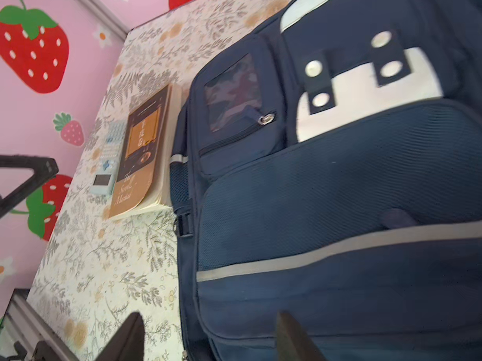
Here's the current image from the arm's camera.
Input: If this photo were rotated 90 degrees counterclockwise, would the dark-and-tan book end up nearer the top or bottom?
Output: bottom
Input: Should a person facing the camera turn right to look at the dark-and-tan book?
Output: yes
